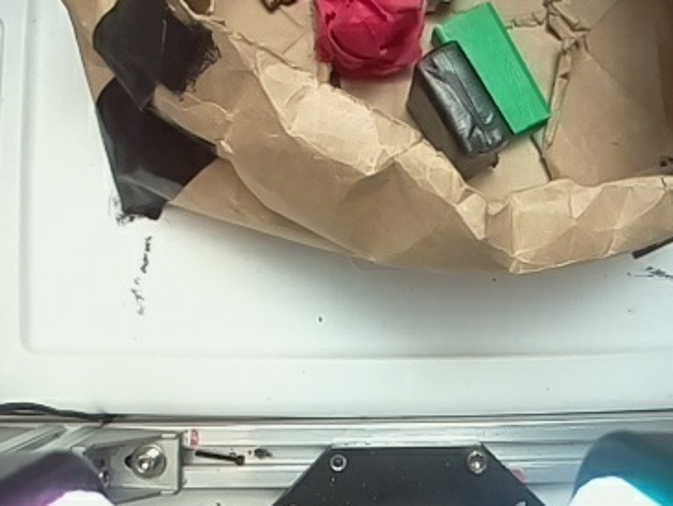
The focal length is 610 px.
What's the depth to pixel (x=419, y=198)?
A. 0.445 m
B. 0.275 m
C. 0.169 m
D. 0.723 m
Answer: C
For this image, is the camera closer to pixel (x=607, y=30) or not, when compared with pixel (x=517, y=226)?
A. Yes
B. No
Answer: B
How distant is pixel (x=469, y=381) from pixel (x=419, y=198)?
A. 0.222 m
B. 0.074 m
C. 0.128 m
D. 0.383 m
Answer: C
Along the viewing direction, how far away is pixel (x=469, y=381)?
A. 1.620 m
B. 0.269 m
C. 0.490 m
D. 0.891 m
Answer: B
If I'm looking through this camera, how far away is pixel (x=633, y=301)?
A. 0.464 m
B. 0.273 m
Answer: B
